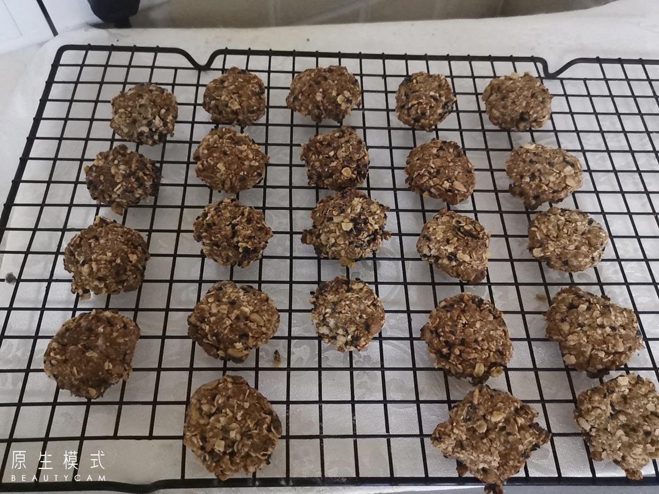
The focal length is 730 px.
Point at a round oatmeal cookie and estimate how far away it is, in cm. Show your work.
Pixel: (230, 427)
Edges: (207, 383), (254, 471)
Size in the image = sqrt((254 - 207)**2 + (471 - 383)**2) = 100 px
Real size ~ 5.2 cm
Depth = focal length * real size / size in the image = 730 * 5.2 / 100 = 38.0 cm
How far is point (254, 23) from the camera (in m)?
0.57
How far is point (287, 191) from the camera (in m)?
0.47
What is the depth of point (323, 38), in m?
0.56
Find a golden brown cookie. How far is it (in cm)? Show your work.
Pixel: (517, 102)
Edges: (481, 97), (551, 107)
Size in the image = sqrt((551 - 481)**2 + (107 - 97)**2) = 71 px
Real size ~ 4.6 cm
Depth = focal length * real size / size in the image = 730 * 4.6 / 71 = 47.3 cm
